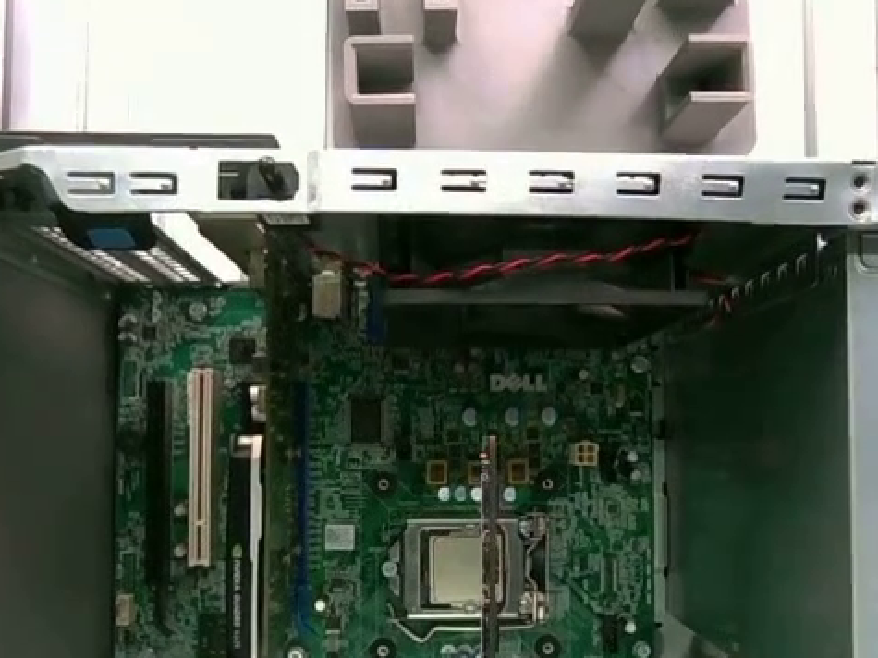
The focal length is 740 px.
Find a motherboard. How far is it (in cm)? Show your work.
Position in the image: (298, 461)
Edges: (117, 546), (652, 553)
Size in the image = sqrt((652 - 117)**2 + (553 - 546)**2) = 535 px
True size ~ 24.3 cm
Distance = focal length * true size / size in the image = 740 * 24.3 / 535 = 33.6 cm
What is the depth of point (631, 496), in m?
0.340
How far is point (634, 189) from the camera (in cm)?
18.4
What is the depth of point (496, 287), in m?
0.195
